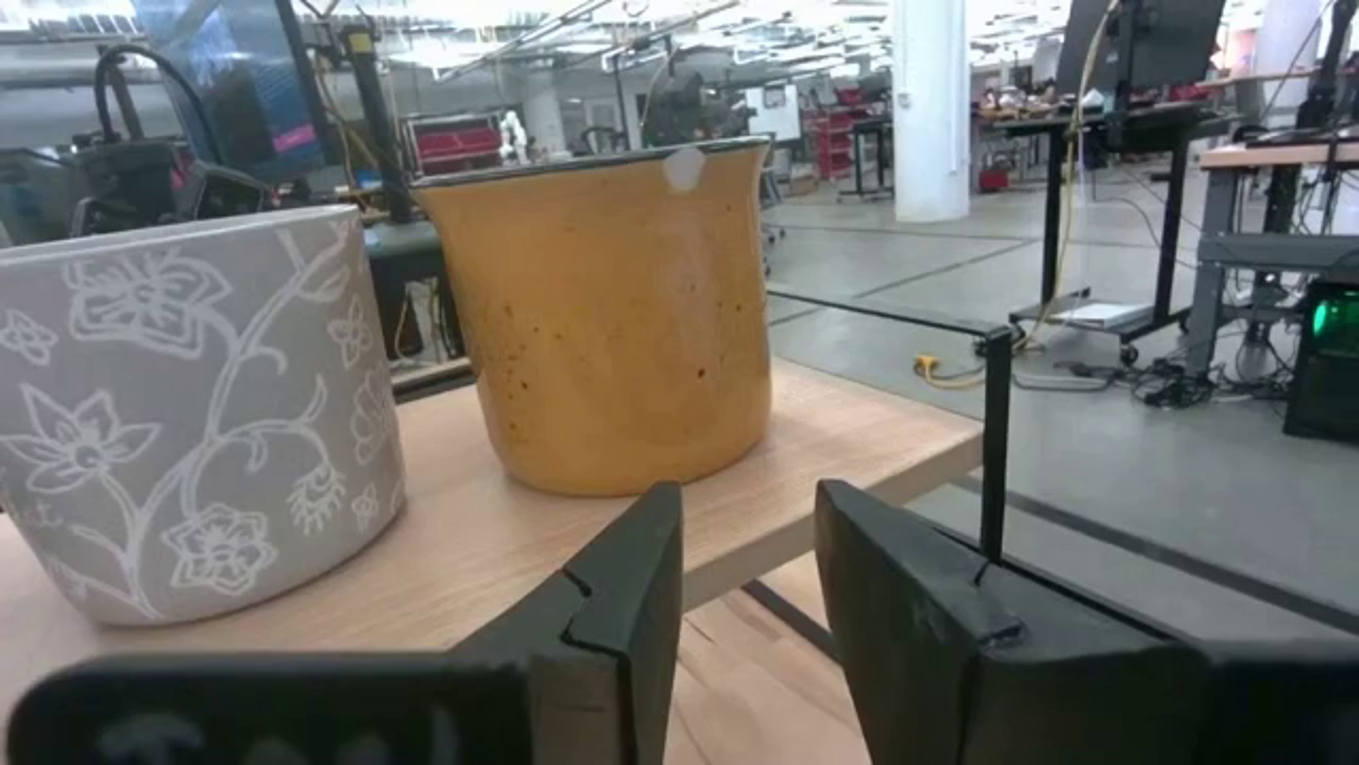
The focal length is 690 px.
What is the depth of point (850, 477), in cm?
20.7
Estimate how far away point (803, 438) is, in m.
0.234
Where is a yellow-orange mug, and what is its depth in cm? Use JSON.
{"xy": [606, 319], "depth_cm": 18.8}
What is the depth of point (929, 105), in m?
5.738
